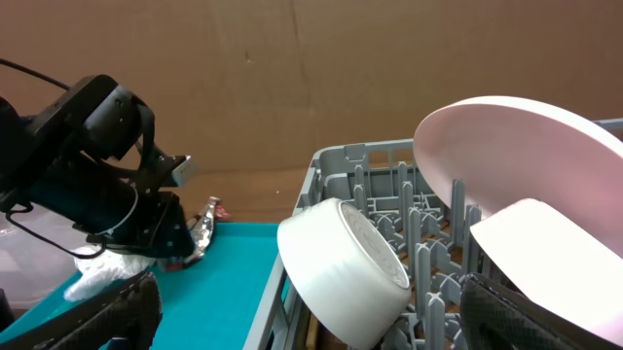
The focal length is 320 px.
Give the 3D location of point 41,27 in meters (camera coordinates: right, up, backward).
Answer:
(-0.547, 0.300, -0.641)

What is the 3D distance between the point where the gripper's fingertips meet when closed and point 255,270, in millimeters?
308

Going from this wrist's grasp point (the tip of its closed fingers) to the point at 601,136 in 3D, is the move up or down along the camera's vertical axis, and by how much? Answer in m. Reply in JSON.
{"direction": "up", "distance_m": 0.057}

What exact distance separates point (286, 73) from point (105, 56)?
0.384m

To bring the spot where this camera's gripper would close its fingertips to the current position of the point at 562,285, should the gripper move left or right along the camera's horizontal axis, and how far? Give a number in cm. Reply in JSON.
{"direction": "right", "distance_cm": 14.3}

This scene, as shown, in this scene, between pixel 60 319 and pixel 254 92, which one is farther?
pixel 254 92

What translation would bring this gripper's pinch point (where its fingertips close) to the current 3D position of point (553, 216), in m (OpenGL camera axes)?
(0.159, 0.007, -0.108)

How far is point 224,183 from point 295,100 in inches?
8.73

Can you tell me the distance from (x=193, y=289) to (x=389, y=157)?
0.298 meters

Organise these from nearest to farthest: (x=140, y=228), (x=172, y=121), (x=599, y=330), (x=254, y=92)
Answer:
1. (x=599, y=330)
2. (x=140, y=228)
3. (x=254, y=92)
4. (x=172, y=121)

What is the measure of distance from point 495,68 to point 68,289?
67.1 centimetres

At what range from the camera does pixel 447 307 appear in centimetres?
28.1

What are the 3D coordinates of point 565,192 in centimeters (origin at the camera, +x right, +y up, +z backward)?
(18.5, -1.3, -22.6)

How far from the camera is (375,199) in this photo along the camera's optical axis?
444 mm

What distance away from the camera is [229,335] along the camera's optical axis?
0.304 metres

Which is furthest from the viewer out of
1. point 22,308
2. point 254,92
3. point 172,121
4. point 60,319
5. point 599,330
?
point 172,121

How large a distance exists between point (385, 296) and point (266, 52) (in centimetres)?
49.9

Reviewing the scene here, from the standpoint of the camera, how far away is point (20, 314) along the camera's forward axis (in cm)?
37.7

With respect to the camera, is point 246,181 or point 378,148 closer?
point 378,148

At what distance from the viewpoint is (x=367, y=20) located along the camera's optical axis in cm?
50.7

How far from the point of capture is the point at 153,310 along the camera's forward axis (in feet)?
0.302

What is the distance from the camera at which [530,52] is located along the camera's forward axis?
0.478m

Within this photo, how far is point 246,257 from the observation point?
0.410 meters

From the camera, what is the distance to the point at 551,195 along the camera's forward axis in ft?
0.780

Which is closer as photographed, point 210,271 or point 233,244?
point 210,271

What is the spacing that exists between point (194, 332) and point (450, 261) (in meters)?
0.267

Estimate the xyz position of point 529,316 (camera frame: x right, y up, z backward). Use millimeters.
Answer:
(47, -31, -67)
